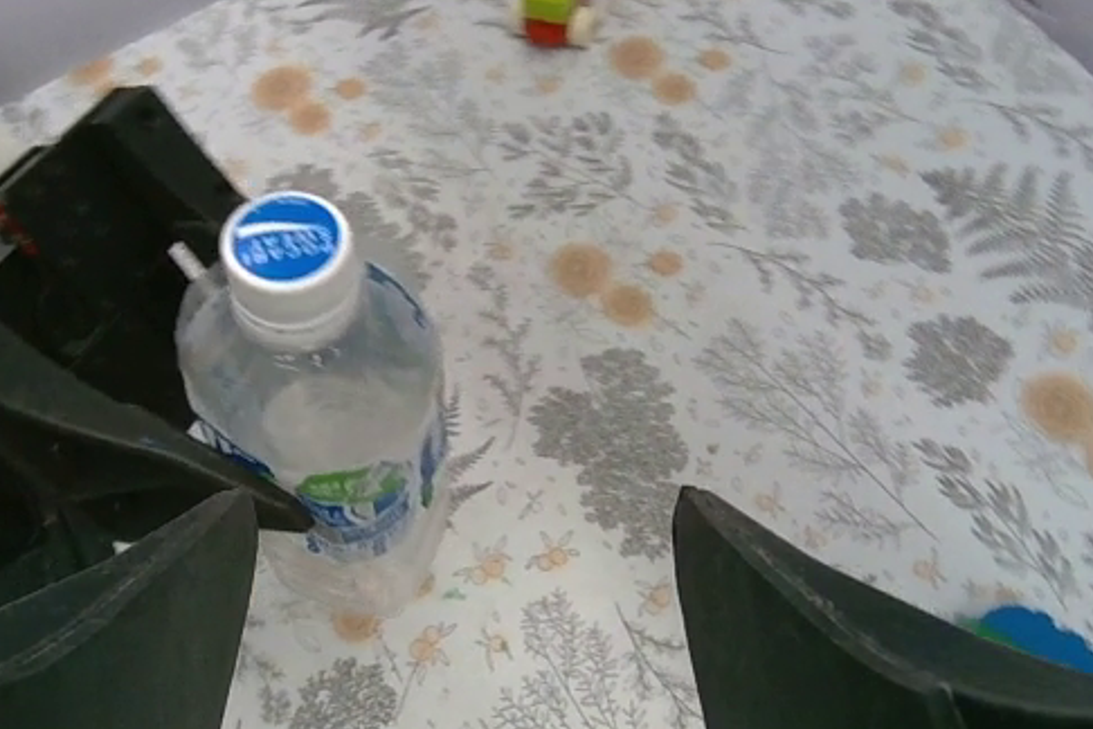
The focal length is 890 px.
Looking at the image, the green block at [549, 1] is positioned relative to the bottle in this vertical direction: up.
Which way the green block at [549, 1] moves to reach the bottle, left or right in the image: left.
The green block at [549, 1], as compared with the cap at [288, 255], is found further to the right in the image.
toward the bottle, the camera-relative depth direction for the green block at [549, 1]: closer
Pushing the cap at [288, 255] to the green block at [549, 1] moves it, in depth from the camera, farther
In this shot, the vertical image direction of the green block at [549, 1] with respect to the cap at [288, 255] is up.
